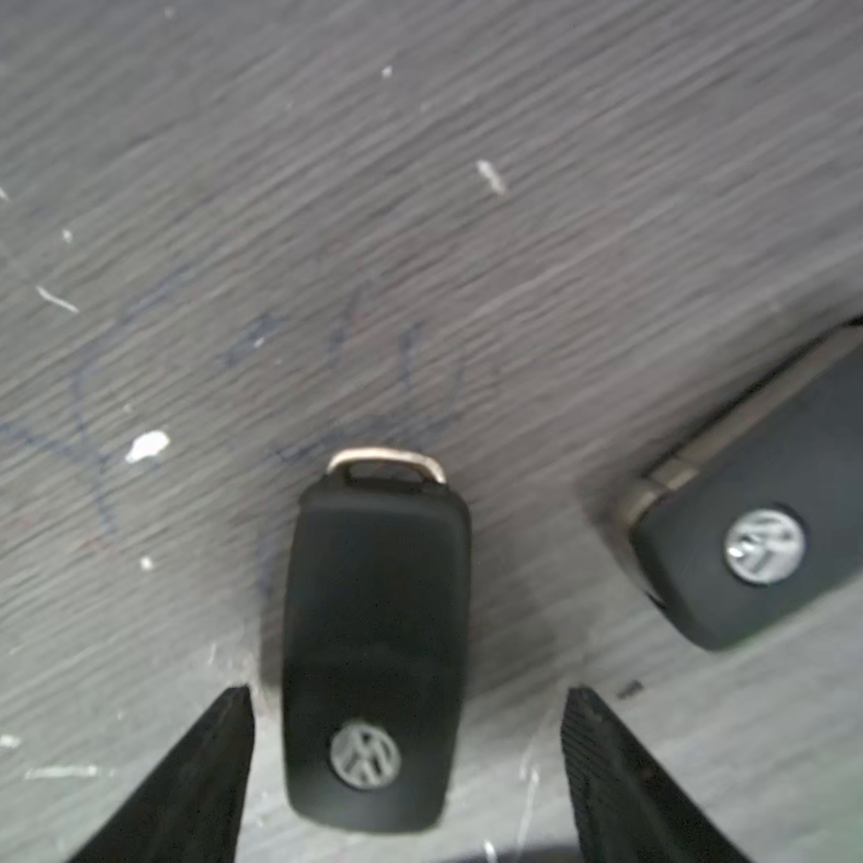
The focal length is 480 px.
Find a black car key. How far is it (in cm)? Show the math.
Position in the image: (374, 641)
Edge pixels: (282, 638), (467, 644)
Size in pixels = sqrt((467 - 282)^2 + (644 - 638)^2) = 185 px
True size ≈ 3.1 cm
Distance from the camera = focal length * true size / size in pixels = 480 * 3.1 / 185 = 8.0 cm
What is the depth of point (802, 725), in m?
0.103
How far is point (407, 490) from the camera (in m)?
0.083
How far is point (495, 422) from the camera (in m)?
0.092
